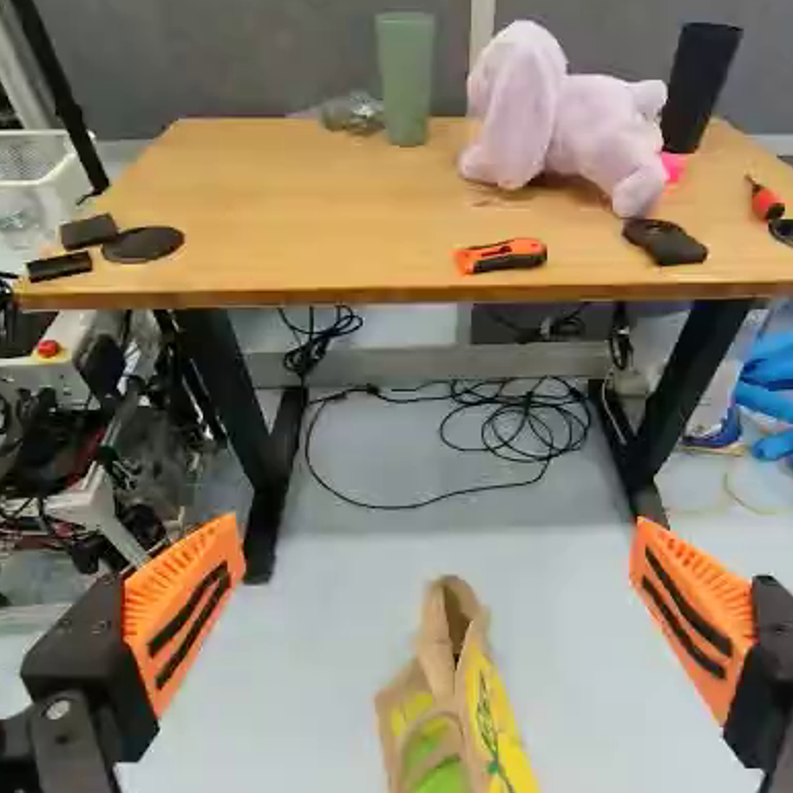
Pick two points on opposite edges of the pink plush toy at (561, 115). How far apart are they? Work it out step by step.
Physical span ≈ 25.7 cm
Edge pixels: (468, 93), (660, 139)
Apparent span = √((660 − 468)² + (139 − 93)²) = 197 px
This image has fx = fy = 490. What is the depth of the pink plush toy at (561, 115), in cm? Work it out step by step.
Depth = focal length × physical span ÷ apparent span = 490 × 25.7 ÷ 197 = 63.9 cm
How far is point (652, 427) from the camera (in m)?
1.04
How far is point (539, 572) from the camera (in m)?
1.05
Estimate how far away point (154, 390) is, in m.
0.96
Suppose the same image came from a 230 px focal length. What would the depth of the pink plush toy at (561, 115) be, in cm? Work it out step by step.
Depth = focal length × physical span ÷ apparent span = 230 × 25.7 ÷ 197 = 30.0 cm
